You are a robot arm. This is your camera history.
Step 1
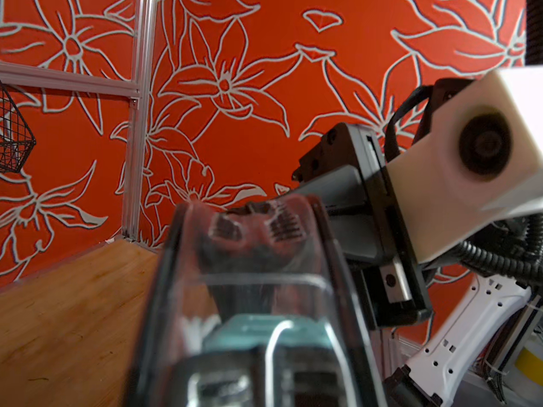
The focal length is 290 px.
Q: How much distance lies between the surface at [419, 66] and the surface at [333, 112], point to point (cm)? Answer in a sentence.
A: The distance is about 19 cm.
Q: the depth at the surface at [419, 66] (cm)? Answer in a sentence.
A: It's roughly 58 cm from the lens.
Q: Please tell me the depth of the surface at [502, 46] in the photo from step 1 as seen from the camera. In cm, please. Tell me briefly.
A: 54 cm, roughly.
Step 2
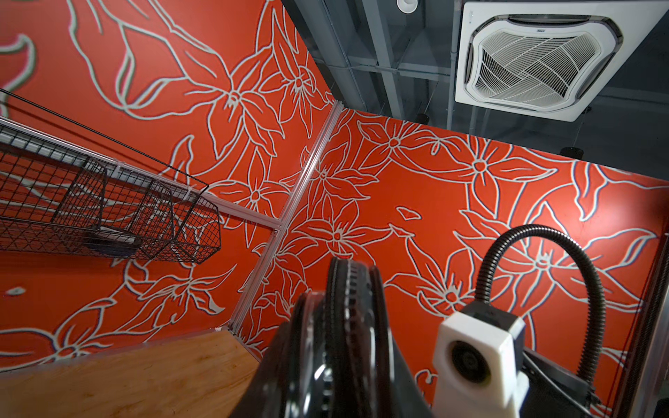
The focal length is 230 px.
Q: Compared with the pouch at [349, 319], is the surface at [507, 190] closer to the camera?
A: nope
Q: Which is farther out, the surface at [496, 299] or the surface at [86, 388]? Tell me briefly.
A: The surface at [496, 299], I'd say.
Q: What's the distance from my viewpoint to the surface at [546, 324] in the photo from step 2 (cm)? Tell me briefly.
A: Approximately 59 cm.
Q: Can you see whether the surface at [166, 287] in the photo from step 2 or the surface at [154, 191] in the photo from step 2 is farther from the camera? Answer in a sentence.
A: The surface at [166, 287] in the photo from step 2 is the farther one.
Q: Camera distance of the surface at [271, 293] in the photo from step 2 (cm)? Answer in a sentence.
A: The camera is 91 cm from the surface at [271, 293] in the photo from step 2.
